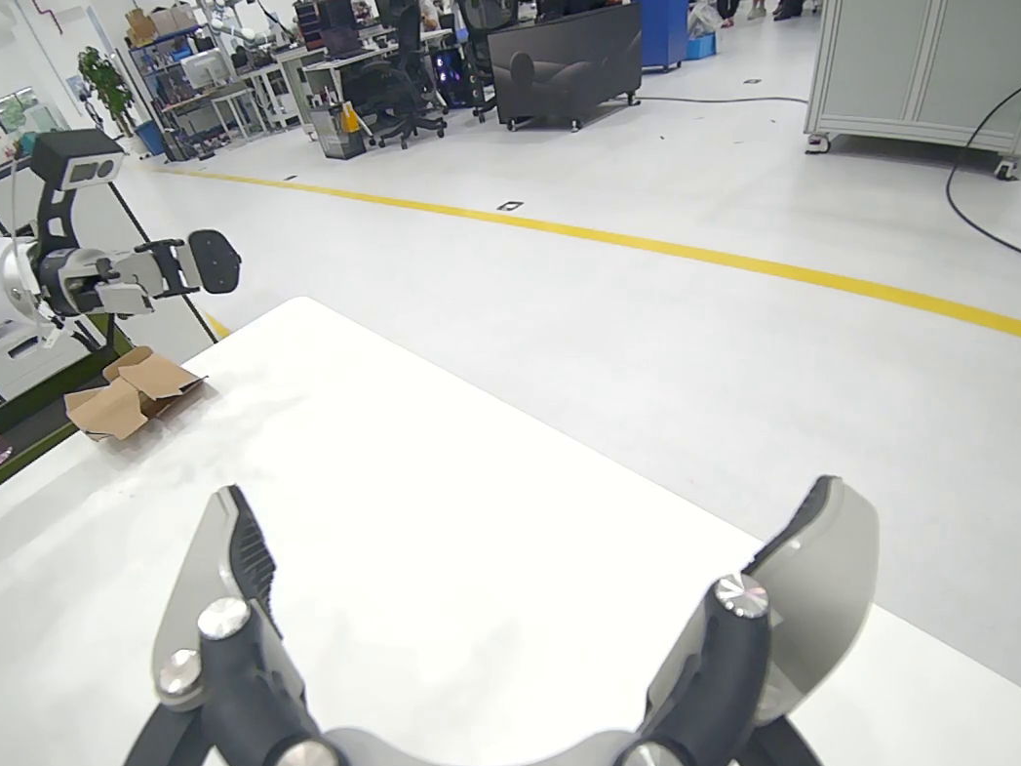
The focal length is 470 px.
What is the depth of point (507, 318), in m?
1.769
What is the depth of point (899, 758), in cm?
22.3
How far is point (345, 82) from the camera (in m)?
2.586
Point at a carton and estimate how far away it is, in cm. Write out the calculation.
Location: (142, 381)
Opposite edges: (80, 428), (172, 363)
Span in pixels = √((172 − 80)² + (428 − 363)²) = 113 px
Physical span ≈ 13.0 cm
Depth = focal length × physical span / span in pixels = 470 × 13.0 / 113 = 54.1 cm
